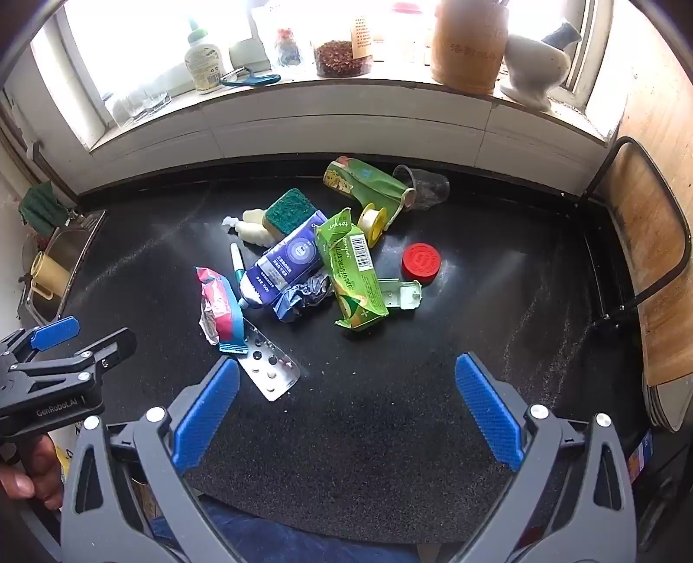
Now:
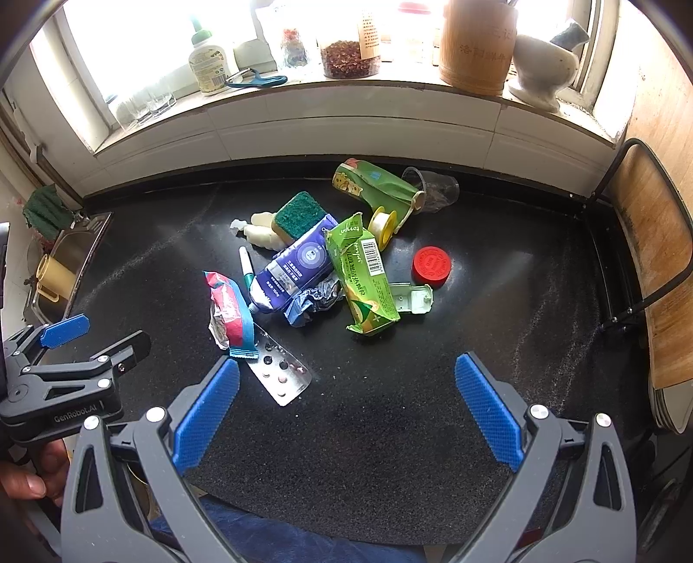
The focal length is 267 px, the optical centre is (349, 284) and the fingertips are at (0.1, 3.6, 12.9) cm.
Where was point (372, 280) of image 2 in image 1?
[360, 275]
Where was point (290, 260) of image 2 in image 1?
[280, 256]
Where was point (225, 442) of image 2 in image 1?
[215, 439]
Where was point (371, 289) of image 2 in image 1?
[360, 284]
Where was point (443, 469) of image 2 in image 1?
[433, 466]
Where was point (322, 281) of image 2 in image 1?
[312, 277]
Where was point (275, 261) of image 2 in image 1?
[265, 257]
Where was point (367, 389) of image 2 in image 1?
[356, 384]
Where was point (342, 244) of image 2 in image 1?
[331, 239]
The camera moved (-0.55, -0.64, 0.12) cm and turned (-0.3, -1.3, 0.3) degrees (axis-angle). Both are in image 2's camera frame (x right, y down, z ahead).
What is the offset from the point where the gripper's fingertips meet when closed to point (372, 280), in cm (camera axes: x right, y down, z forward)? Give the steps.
In image 1: (360, 275)
Lens distortion: small
With the camera's turn undone = (360, 275) rotated by (0.3, 1.3, -0.3) degrees = (366, 274)
Shift in x = 366 − 372 = -6 px, too small to triangulate
Depth ≈ 28.2 cm
Right of the camera = (x − centre x) × depth / focal length = (372 − 349) × 28.2 / 267 = 2.4 cm
Down from the camera = (y − centre y) × depth / focal length = (280 − 284) × 28.2 / 267 = -0.4 cm
Offset = (right, down, depth) − fingertips = (2.4, -0.4, 28.2) − (0.1, 3.6, 12.9) = (2.3, -4.0, 15.3) cm
Between the fingers? no
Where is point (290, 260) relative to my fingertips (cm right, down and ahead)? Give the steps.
In image 1: (280, 256)
Lens distortion: small
With the camera's turn undone = (280, 256) rotated by (0.3, 1.3, -0.3) degrees = (286, 255)
Shift in y = 255 − 260 = -5 px, too small to triangulate
Depth ≈ 30.3 cm
Right of the camera = (x − centre x) × depth / focal length = (290 − 349) × 30.3 / 267 = -6.7 cm
Down from the camera = (y − centre y) × depth / focal length = (260 − 284) × 30.3 / 267 = -2.7 cm
Offset = (right, down, depth) − fingertips = (-6.7, -2.7, 30.3) − (0.1, 3.6, 12.9) = (-6.8, -6.3, 17.4) cm
Between the fingers? no
